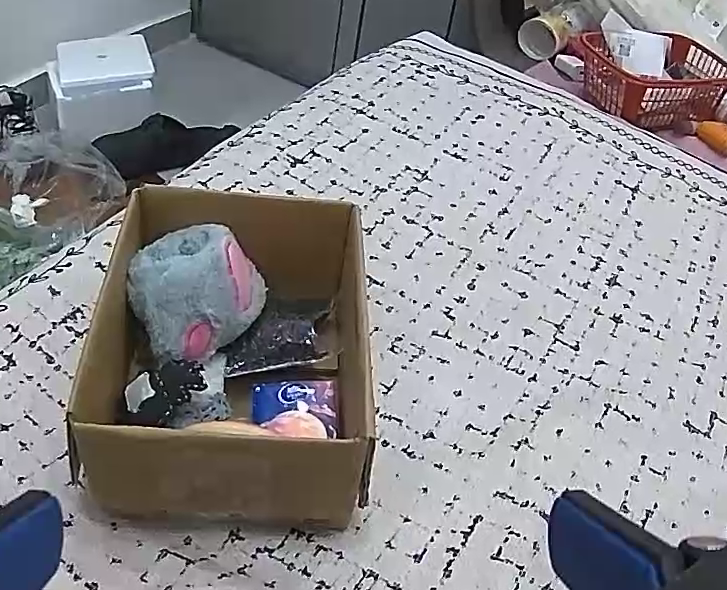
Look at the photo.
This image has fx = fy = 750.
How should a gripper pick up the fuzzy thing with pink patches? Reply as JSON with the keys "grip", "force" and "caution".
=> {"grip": "close the jaws around the upper part of the plush body", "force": "gentle to moderate, since it is soft and squashes easily", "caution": "lift straight up so it clears the walls around it and doesn't drag other items along"}
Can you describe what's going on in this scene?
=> An open cardboard box holding a fuzzy grey item and several smaller things sits on a surface covered with white fabric with a broken black line pattern. Two blue-and-black gripper parts poke in at the bottom corners. Behind are a basket of odds and ends, a white container on the floor, dark fabric and some clear plastic.
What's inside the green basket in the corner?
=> The basket is red; it holds white paper, among other things.
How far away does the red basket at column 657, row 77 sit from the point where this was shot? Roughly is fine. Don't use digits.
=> thirty-three inches
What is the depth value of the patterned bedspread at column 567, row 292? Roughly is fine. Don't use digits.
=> twenty-three inches
